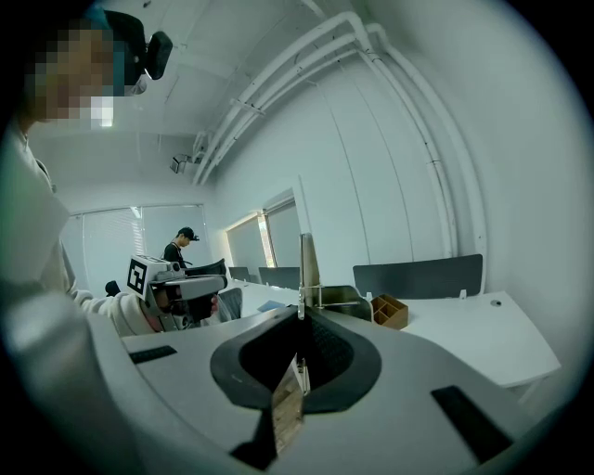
So how far away from us is the box at pixel (391,311) in this picture? Reply in plain English. -> Close to 0.59 m.
The surface at (183,180) vs the surface at (267,130): is the first one farther from the camera? -> yes
is the surface at (389,181) more distant from the lens than the surface at (237,253) -> no
I want to know how far the surface at (242,220) is from the camera. Reply in plain English. -> I'd say 2.13 m.
dist the surface at (267,130) to the box at pixel (391,311)? Reply in plain English. -> That's roughly 2.09 m.
what depth is the surface at (194,165) at
Reply in plain English. -> 2.12 m.
How far from the camera would you say the surface at (247,222) is? Reply in plain English. -> Close to 2.13 m.
